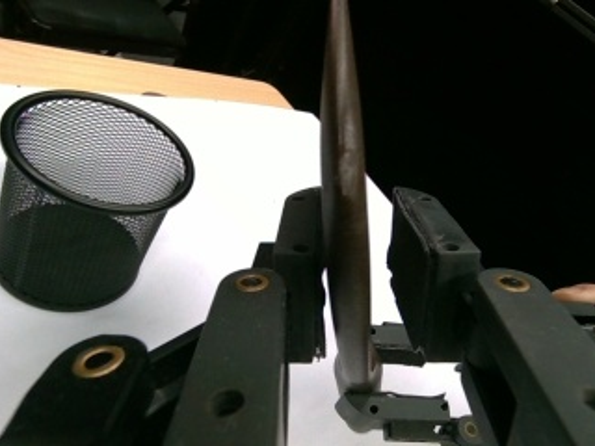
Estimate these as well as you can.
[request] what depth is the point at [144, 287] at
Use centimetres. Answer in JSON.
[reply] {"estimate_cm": 28.9}
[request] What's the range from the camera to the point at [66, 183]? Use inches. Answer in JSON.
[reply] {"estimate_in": 9.9}
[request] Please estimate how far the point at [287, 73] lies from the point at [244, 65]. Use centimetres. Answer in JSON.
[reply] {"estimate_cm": 16.4}
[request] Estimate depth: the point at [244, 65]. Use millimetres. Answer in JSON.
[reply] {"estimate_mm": 1510}
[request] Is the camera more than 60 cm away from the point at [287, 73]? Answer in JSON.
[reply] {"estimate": true}
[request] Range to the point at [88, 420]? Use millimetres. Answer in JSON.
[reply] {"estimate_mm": 49}
